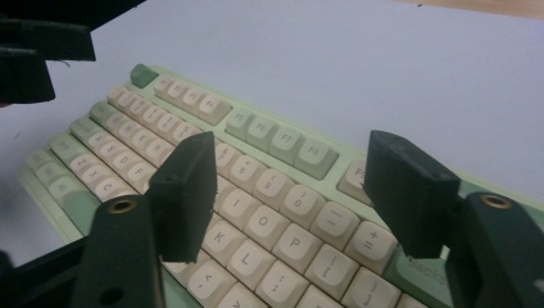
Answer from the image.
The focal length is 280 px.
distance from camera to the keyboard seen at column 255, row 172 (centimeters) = 15.4
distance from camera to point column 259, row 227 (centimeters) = 13.8
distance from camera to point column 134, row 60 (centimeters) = 33.5
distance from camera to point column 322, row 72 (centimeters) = 25.7
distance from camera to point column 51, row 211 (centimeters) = 18.0
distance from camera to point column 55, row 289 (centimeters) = 6.0
